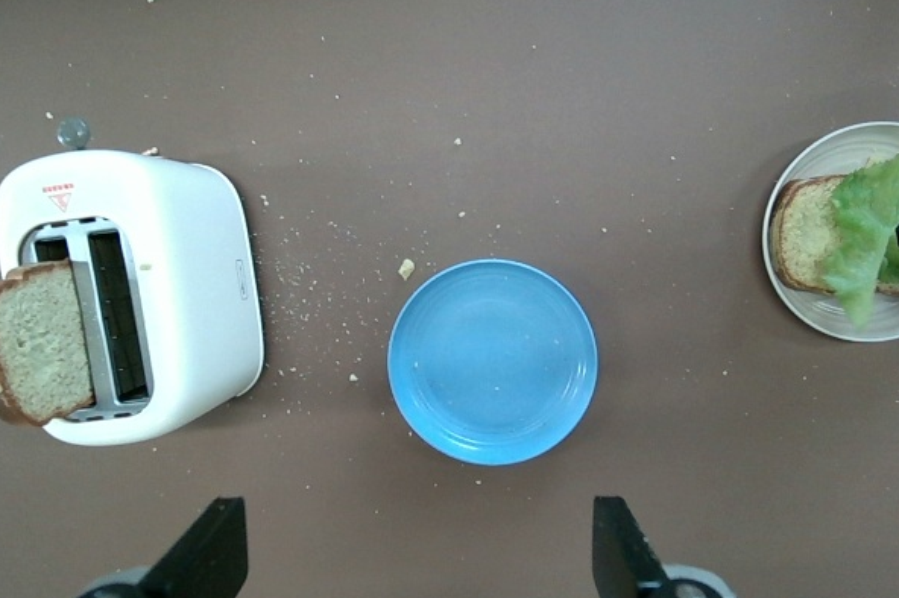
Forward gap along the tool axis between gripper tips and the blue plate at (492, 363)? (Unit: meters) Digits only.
0.41
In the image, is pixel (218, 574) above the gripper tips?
No.
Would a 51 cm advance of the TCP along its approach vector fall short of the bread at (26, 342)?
No.
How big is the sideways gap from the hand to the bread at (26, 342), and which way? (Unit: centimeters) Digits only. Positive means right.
-28
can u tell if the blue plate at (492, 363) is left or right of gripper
right
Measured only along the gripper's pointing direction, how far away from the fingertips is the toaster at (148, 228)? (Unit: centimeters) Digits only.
27
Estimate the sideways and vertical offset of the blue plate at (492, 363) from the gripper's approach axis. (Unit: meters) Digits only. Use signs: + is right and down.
[0.04, 0.05]
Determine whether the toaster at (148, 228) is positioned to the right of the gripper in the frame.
No.
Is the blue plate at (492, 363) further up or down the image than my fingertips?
Up.
